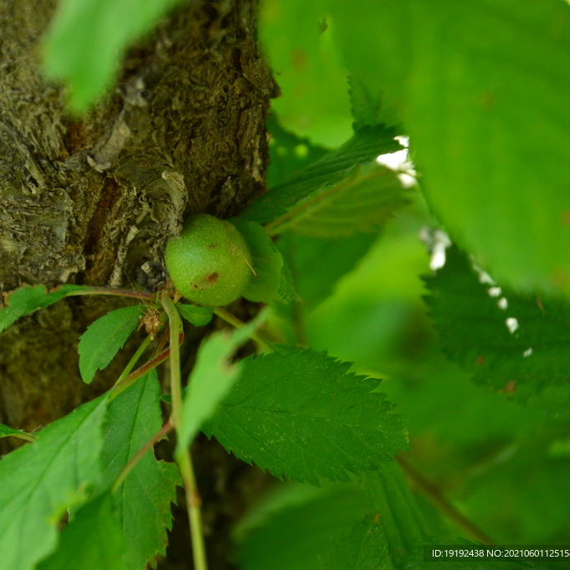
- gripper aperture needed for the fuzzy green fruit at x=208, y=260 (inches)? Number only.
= 0.7
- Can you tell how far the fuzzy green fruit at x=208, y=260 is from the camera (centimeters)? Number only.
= 14.5
